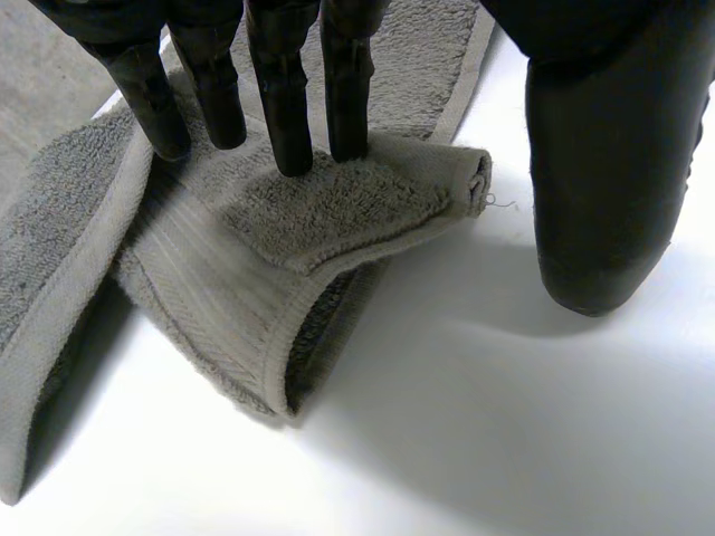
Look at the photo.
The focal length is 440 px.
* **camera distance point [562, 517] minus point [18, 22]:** -18.0 in
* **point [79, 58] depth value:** 24.2 in
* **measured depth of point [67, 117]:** 23.9 in
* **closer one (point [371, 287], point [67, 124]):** Point [371, 287]
